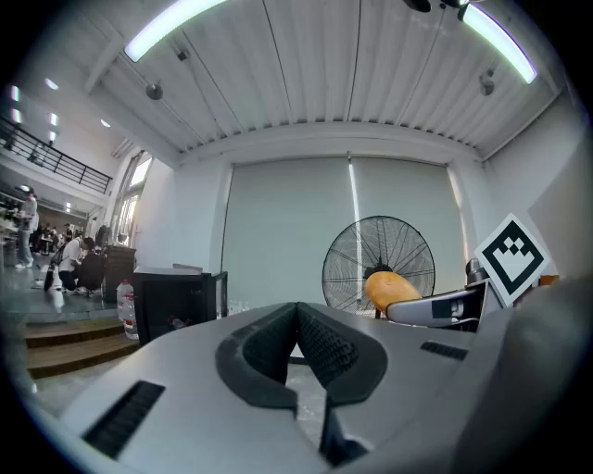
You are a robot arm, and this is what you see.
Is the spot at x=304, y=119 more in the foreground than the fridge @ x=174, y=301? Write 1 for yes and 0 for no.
0
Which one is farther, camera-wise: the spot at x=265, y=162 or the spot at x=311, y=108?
the spot at x=265, y=162
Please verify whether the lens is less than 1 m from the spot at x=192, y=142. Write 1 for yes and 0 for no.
0
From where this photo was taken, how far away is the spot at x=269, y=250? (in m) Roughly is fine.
1.9 m
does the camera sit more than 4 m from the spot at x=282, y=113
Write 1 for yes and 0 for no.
0
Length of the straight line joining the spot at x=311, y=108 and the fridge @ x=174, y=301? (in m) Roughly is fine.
2.5 m
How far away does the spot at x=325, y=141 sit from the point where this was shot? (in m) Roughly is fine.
1.8 m
